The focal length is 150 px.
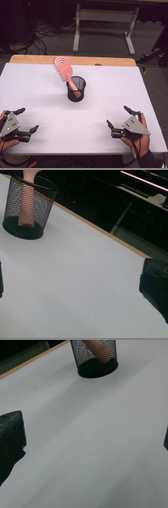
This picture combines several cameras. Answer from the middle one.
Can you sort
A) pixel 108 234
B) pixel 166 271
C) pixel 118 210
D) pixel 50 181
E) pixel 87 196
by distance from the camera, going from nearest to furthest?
pixel 166 271 < pixel 50 181 < pixel 108 234 < pixel 118 210 < pixel 87 196

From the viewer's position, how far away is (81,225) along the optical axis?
0.449 metres

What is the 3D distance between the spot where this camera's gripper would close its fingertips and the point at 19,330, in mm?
93

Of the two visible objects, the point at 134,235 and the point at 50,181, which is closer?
the point at 50,181

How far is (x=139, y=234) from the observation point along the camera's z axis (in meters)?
1.763

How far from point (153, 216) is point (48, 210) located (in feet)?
5.315

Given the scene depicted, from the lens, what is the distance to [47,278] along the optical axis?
0.218m

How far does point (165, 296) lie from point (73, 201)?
1994 millimetres

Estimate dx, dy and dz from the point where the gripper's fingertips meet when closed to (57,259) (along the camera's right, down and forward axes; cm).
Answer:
(-3.6, 0.3, 15.3)

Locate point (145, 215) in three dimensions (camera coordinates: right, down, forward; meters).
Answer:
(0.619, -0.394, 1.692)

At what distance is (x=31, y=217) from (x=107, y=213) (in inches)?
62.59

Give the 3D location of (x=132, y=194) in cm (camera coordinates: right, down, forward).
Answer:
(34.0, -42.9, 115.7)

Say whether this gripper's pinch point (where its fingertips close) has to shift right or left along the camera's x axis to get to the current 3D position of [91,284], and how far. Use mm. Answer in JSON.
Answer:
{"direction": "right", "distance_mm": 21}

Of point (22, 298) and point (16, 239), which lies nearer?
point (22, 298)

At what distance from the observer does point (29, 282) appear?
0.195m

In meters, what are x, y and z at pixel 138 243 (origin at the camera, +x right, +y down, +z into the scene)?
(0.583, -0.111, 1.790)

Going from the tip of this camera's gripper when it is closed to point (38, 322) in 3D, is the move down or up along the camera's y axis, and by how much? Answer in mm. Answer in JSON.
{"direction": "down", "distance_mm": 68}

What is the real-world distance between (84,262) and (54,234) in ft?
0.324

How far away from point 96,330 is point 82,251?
6.81 inches

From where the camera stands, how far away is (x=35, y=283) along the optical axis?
0.649 feet

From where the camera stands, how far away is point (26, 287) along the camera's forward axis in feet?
0.611

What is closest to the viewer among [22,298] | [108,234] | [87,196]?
[22,298]

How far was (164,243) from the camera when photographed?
5.570 feet

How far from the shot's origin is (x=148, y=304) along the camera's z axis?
0.279 meters

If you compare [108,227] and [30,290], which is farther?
[108,227]

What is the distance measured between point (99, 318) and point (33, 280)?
3.96 inches

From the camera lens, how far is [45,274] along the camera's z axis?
0.221 meters
